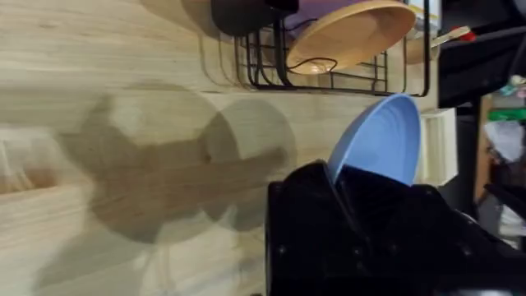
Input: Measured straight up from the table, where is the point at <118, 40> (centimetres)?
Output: about 0.0 cm
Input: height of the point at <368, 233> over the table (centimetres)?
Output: about 27.5 cm
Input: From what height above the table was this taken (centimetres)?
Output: about 33.2 cm
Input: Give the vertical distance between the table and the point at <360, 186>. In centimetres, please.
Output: about 25.6 cm
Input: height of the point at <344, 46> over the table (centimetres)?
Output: about 6.5 cm
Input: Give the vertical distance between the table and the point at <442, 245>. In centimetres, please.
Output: about 29.5 cm
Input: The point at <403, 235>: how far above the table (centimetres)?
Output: about 28.4 cm
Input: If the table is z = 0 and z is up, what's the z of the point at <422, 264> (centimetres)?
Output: about 29.4 cm
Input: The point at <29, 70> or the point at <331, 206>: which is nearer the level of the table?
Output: the point at <29, 70>
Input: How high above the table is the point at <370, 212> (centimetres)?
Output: about 27.0 cm
